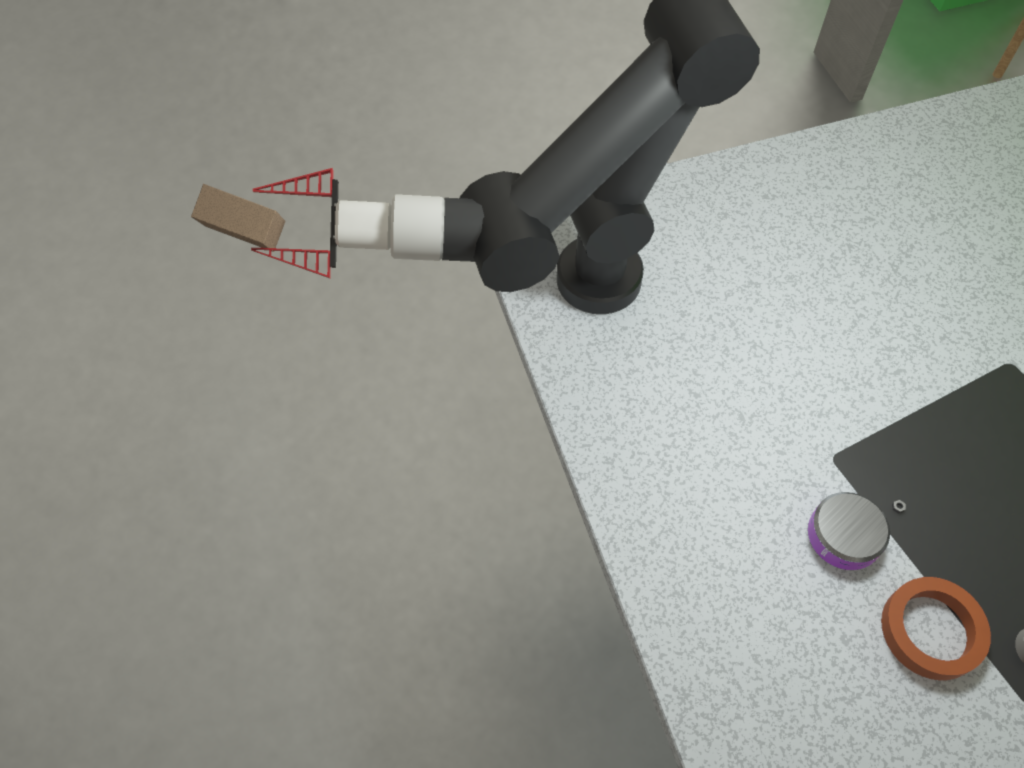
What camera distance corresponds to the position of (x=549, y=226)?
96.6 cm

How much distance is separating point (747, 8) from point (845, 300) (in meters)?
1.94

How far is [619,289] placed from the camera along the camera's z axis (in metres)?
1.20

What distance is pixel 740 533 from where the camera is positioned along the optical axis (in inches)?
41.56

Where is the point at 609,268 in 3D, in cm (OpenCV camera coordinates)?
(12.6, -14.9, 116.9)

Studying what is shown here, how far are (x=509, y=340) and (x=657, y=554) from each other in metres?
1.20

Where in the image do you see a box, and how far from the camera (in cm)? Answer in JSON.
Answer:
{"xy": [238, 217], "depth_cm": 92.9}

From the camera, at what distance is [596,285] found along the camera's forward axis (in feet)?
3.94

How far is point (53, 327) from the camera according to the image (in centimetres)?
223.1

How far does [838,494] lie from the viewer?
1042 millimetres

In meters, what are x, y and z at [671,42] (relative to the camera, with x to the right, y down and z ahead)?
(0.160, -0.343, 0.907)

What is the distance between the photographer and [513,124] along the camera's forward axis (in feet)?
8.45

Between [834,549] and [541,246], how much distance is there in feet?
1.54

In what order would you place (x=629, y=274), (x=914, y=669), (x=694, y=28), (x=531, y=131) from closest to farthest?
(x=694, y=28), (x=914, y=669), (x=629, y=274), (x=531, y=131)

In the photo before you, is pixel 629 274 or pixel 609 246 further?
pixel 629 274

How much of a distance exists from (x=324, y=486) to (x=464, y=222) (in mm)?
1181

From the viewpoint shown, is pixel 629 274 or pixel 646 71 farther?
pixel 629 274

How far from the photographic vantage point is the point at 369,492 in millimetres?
1994

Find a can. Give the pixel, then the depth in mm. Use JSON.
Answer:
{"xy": [848, 531], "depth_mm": 1018}
